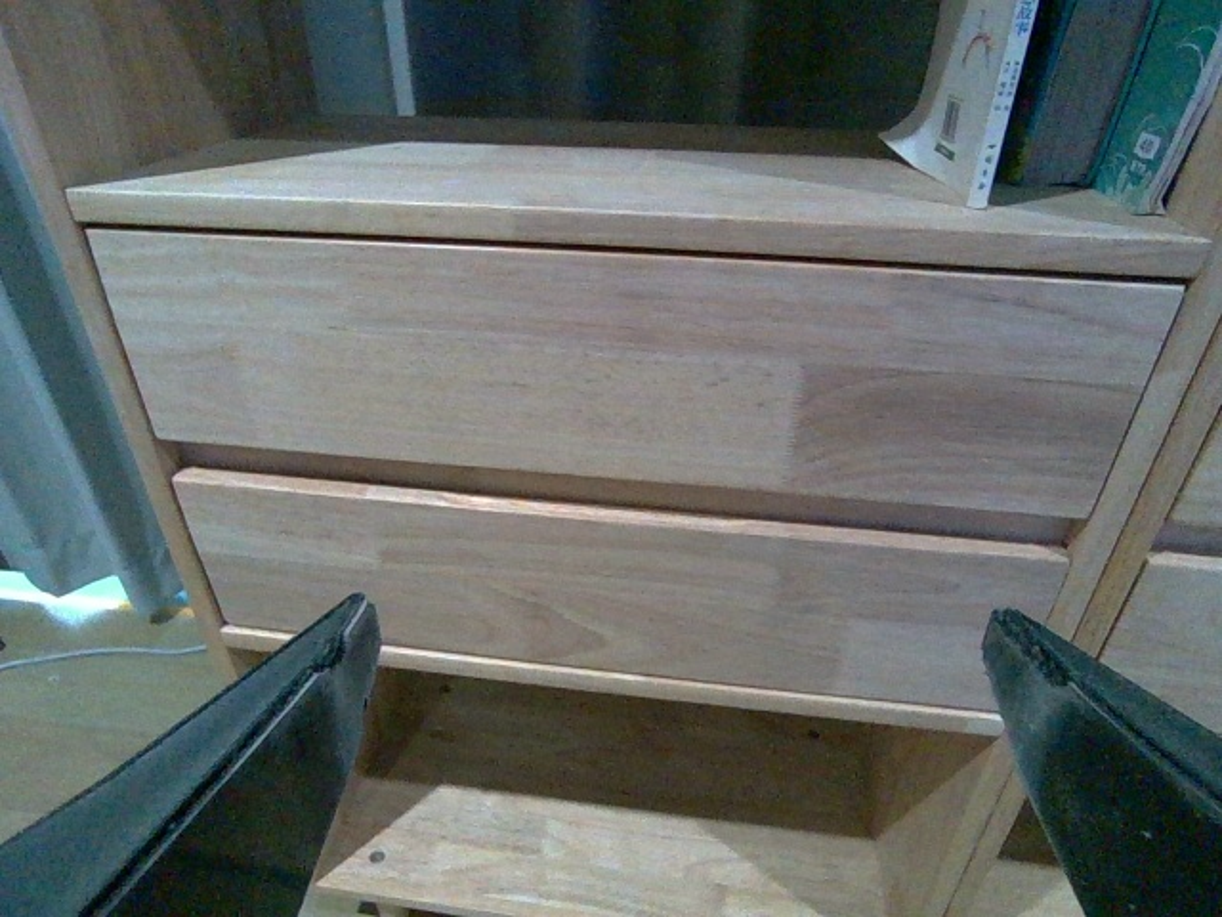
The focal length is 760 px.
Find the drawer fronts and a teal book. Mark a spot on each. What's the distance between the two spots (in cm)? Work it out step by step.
Drawer fronts: pixel (631, 363), depth: about 39.8 cm
Teal book: pixel (1158, 107), depth: about 36.3 cm
Offset across the image: about 27.9 cm
Depth offset = 39.8 - 36.3 = 3.5 cm
Distance = sqrt(offset across the image^2 + depth offset^2) = sqrt(27.9^2 + 3.5^2) = 28.1 cm
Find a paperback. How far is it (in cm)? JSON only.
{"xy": [970, 100], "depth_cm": 38.2}
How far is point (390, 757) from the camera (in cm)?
84.3
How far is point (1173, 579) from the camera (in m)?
0.421
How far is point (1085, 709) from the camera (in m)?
0.082
